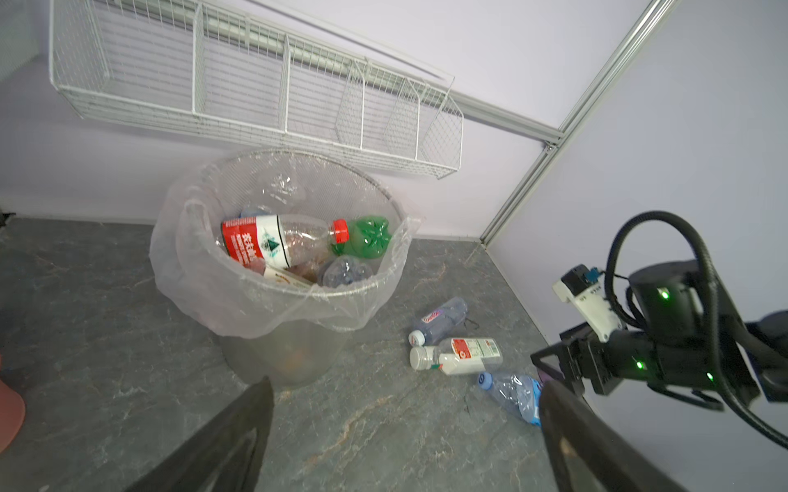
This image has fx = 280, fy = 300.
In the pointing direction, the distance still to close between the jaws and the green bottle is 29.7 cm.
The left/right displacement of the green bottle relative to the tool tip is 3.9 cm left.
